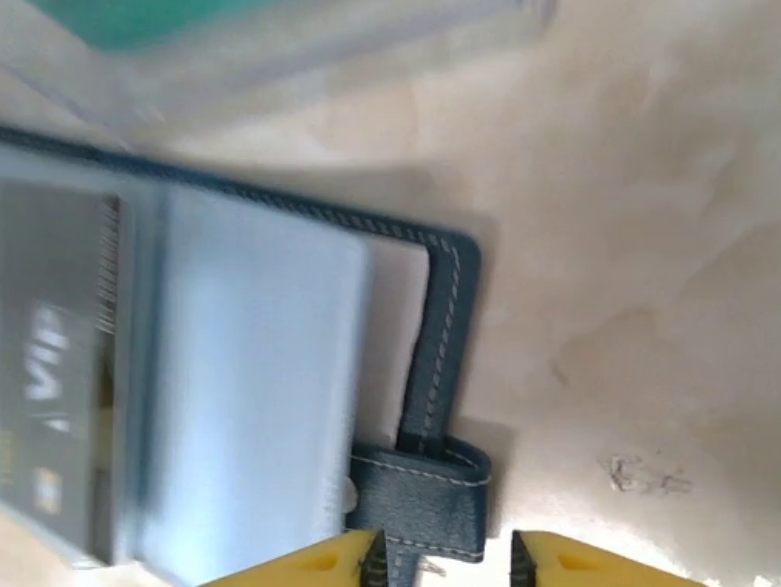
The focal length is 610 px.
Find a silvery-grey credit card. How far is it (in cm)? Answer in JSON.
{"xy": [56, 251], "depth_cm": 14.1}
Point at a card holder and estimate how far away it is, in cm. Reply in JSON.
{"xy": [420, 485], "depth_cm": 12.2}
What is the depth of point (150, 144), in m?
0.144
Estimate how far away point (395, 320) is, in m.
0.125
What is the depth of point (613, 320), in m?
0.110
